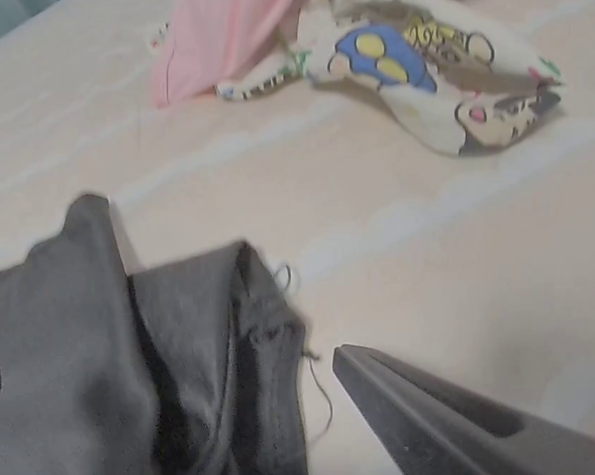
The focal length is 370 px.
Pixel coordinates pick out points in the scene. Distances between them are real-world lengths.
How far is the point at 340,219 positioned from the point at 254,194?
0.040 metres

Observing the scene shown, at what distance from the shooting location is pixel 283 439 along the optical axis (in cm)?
10.7

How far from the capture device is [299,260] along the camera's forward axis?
14.2 centimetres

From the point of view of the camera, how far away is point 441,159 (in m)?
0.154

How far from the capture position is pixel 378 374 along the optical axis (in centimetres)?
8.9

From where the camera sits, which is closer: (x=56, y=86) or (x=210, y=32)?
(x=210, y=32)

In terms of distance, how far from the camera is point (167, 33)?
235 mm

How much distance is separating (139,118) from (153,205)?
9.1 cm

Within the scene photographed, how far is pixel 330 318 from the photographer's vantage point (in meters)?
0.128

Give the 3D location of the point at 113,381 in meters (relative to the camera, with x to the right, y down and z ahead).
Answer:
(-0.054, 0.048, 0.104)

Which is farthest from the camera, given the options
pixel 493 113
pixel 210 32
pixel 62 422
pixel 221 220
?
pixel 210 32

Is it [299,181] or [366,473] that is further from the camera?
[299,181]

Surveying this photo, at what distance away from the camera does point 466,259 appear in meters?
0.129

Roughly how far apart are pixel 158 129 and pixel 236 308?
5.66 inches

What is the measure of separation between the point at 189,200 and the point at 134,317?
68 mm

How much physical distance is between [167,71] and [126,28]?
22.5cm

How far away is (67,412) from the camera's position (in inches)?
3.95

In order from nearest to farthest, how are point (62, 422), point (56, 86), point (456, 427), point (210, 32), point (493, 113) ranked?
point (456, 427), point (62, 422), point (493, 113), point (210, 32), point (56, 86)

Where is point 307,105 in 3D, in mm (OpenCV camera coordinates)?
(7, -68, 189)

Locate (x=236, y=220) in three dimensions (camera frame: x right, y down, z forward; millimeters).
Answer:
(-25, -7, 158)

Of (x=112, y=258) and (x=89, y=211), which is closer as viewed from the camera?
(x=112, y=258)

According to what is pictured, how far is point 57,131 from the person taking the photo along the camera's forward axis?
0.834 ft

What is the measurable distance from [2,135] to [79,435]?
0.353 metres
